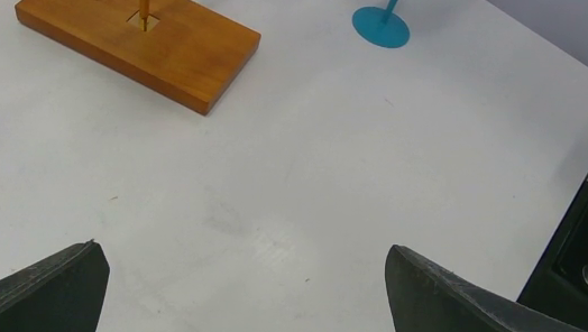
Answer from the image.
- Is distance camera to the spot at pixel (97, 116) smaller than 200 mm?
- no
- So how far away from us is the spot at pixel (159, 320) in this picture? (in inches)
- 13.4 in
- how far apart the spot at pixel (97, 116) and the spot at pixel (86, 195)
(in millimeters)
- 85 mm
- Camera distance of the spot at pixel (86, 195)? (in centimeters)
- 38.2 cm
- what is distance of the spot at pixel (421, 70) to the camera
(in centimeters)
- 59.5 cm
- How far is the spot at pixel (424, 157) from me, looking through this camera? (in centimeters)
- 51.1 cm
